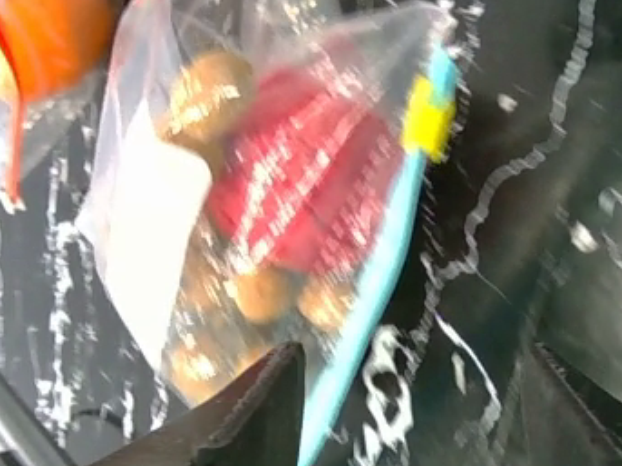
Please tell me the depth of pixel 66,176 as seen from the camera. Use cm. Around 47.7 cm.
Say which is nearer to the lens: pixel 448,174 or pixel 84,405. Pixel 448,174.
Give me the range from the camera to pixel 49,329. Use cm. Around 51.4 cm.
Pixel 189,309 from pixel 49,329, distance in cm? Around 31.4 cm.
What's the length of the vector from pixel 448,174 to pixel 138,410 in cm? Around 26.1 cm.
